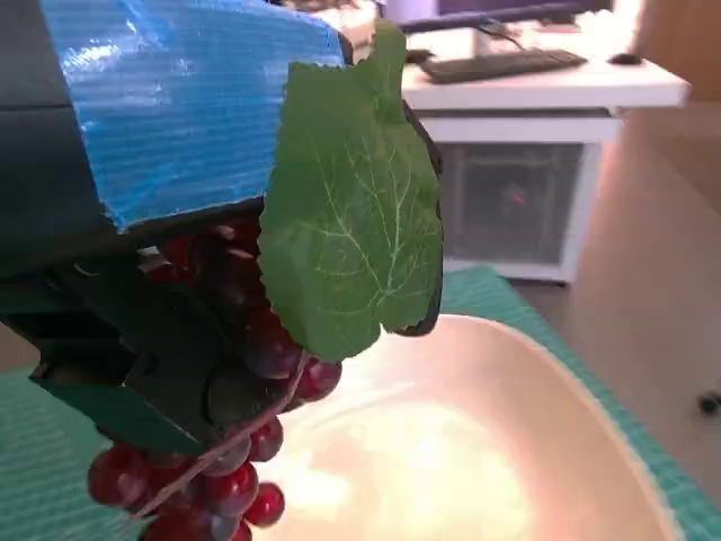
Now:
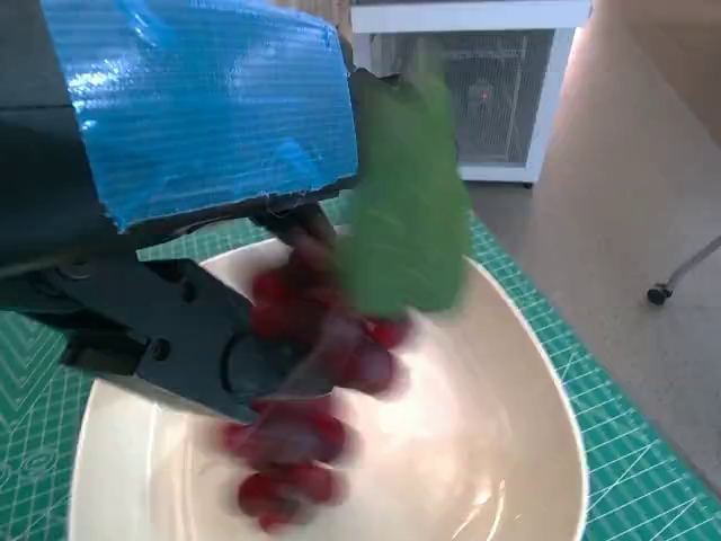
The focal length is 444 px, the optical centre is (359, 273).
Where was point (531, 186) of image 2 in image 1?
[566, 286]
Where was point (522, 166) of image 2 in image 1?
[557, 266]
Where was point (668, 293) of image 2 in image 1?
[719, 402]
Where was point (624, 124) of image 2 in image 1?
[657, 229]
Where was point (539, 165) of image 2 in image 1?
[574, 266]
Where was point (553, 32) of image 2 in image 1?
[581, 146]
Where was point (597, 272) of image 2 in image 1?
[642, 375]
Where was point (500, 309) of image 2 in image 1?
[568, 398]
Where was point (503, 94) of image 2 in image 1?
[535, 198]
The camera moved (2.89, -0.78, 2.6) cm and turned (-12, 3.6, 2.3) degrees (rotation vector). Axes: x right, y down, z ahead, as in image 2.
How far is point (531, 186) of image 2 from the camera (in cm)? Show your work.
Match in image 1: (566, 286)
Lens distortion: small
Corrected for the turn = (566, 286) rotated by (12, -3.6, -2.3) degrees = (535, 185)
Disparity in x = 535 − 531 = 4 px, too small to triangulate
Estimated depth ≈ 177.0 cm
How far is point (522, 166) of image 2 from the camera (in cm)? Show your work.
Match in image 1: (557, 266)
Lens distortion: small
Corrected for the turn = (557, 266) rotated by (12, -3.6, -2.3) degrees = (527, 165)
Disparity in x = 527 − 522 = 5 px, too small to triangulate
Estimated depth ≈ 170.2 cm
